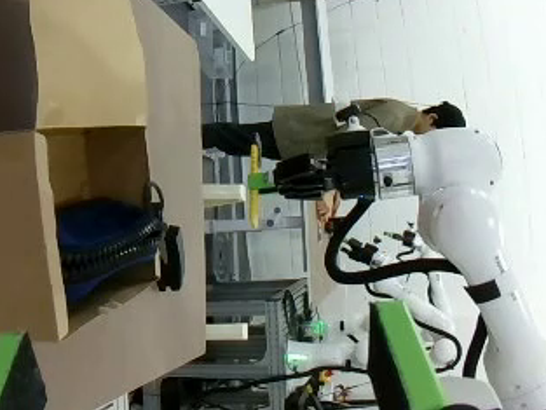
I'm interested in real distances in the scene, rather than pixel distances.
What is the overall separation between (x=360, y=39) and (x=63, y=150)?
4.173 meters

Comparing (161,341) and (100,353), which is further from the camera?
(161,341)

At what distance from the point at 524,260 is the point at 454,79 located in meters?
1.389

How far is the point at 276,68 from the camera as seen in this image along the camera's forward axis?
15.533ft

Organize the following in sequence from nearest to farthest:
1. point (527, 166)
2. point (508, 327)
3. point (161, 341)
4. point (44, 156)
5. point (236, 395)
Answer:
point (44, 156)
point (508, 327)
point (161, 341)
point (236, 395)
point (527, 166)

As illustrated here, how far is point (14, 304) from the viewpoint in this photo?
0.508m

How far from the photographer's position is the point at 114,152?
723 mm

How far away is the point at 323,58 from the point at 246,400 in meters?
2.053

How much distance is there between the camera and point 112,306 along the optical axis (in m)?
0.624

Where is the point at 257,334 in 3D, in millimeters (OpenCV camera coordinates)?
(-56, 522, 2523)

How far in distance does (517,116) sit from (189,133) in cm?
373.4

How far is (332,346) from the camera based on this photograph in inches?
110.84

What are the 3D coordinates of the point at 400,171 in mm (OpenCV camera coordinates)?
(178, -44, 866)

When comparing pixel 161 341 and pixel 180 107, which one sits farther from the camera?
pixel 180 107

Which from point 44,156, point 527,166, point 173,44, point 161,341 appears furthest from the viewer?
point 527,166

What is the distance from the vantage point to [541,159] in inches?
166.96

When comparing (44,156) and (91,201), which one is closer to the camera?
(44,156)

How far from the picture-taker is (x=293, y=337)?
109.87 inches

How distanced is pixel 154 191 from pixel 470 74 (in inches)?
161.22

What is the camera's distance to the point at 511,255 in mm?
4298

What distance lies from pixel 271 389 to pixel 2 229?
6.927 ft

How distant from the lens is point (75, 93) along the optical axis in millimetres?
539

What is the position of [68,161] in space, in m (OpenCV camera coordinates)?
(-0.233, -0.049, 0.695)
